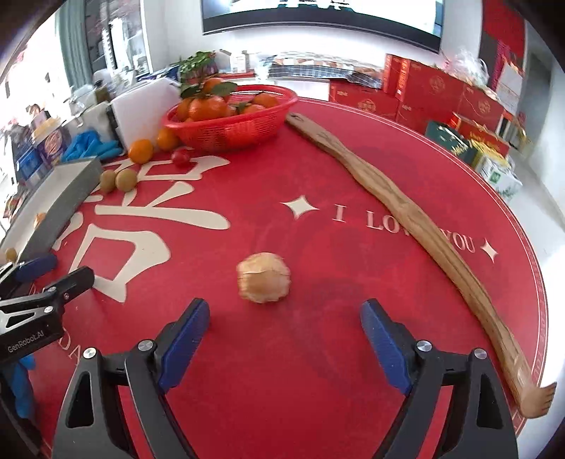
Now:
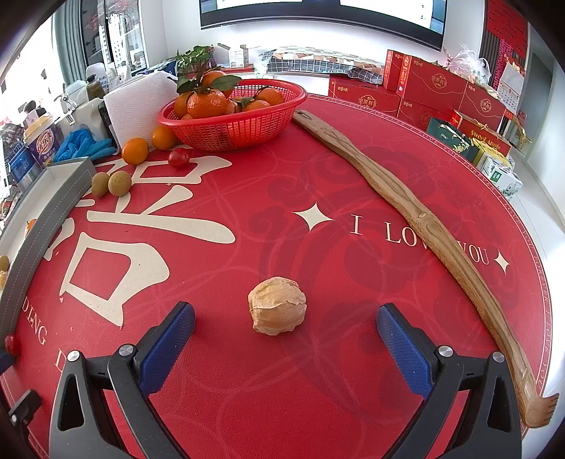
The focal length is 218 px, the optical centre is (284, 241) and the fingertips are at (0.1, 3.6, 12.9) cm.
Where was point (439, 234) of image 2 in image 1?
[421, 223]
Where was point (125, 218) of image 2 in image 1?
[131, 210]
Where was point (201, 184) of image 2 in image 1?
[201, 180]
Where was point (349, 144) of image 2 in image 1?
[338, 143]
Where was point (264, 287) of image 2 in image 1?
[253, 258]
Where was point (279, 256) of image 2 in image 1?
[267, 239]
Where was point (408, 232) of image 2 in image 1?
[390, 221]
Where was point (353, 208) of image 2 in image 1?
[338, 199]
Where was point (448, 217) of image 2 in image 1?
[435, 209]
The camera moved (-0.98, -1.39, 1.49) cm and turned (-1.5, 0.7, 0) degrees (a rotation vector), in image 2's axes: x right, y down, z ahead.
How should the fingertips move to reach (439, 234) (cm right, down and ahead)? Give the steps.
In image 1: (421, 223)
Lens distortion: too large to triangulate
Depth ≈ 13.4 cm
Right of the camera ≈ 11.6 cm
Down from the camera ≈ -0.5 cm
Offset = (right, down, depth) − fingertips = (11.6, -0.5, 13.4) − (0.1, 3.6, 12.9) = (11.5, -4.1, 0.5) cm
Is that point where the fingertips would close? no
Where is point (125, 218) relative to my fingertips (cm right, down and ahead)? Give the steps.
In image 1: (131, 210)
Lens distortion: too large to triangulate
Depth ≈ 15.6 cm
Right of the camera ≈ -14.2 cm
Down from the camera ≈ -2.1 cm
Offset = (right, down, depth) − fingertips = (-14.2, -2.1, 15.6) − (0.1, 3.6, 12.9) = (-14.3, -5.7, 2.7) cm
Is that point where the fingertips would close? no
